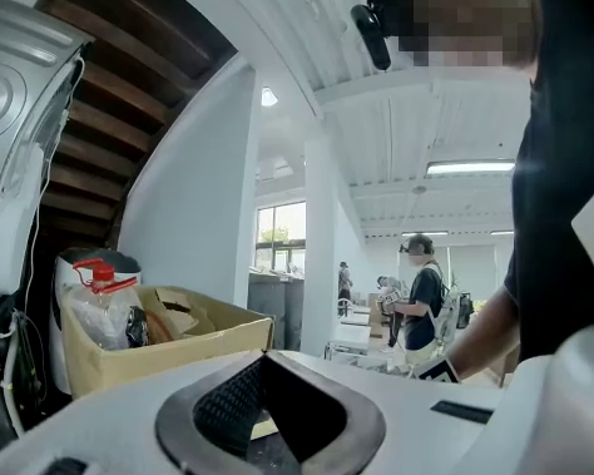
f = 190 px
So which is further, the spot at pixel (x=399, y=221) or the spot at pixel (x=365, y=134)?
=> spot at pixel (x=399, y=221)
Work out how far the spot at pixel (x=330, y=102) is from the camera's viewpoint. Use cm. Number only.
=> 145
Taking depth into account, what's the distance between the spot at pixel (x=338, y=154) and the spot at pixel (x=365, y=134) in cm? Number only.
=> 40
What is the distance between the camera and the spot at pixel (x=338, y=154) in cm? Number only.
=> 234
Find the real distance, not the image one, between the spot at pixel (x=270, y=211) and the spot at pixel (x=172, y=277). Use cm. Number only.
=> 442
